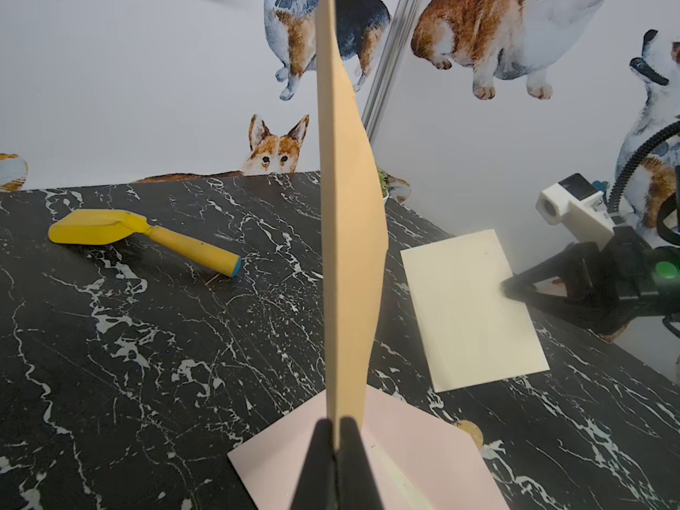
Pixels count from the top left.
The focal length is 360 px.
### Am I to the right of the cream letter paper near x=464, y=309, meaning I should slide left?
No

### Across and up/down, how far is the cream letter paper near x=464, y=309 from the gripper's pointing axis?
Right: 4.8 in, down: 5.3 in

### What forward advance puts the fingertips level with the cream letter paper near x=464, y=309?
8.7 in

